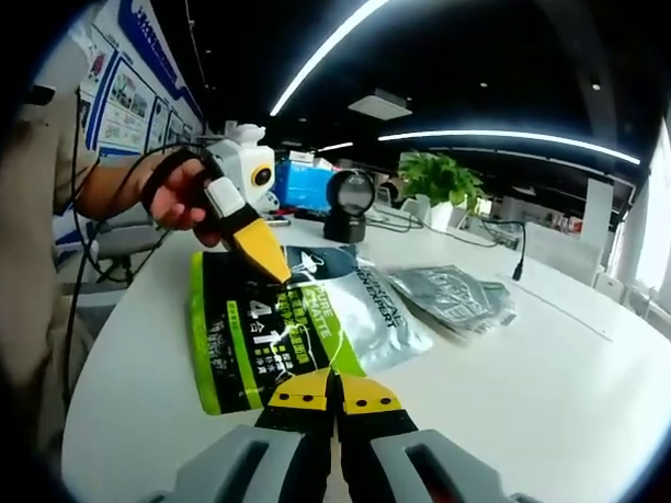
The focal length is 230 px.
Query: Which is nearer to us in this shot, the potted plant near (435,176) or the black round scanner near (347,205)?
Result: the black round scanner
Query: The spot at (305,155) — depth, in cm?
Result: 70 cm
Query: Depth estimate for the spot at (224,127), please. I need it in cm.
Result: 496 cm
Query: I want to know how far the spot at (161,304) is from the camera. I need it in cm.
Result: 16 cm
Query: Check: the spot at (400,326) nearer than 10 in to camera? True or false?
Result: true
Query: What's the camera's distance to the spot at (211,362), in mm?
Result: 106 mm
